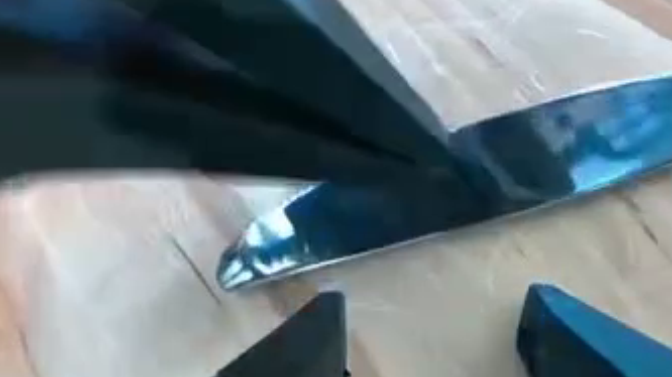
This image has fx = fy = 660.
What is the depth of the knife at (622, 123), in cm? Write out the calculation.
True span ≈ 1.6 cm
Edges: (612, 85), (637, 175)
Span in pixels = √((637 − 612)² + (175 − 85)²) = 93 px
Depth = focal length × true span / span in pixels = 660 × 1.6 / 93 = 11.4 cm
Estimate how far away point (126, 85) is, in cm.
8.3
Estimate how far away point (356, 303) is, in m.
0.12
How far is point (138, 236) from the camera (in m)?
0.15
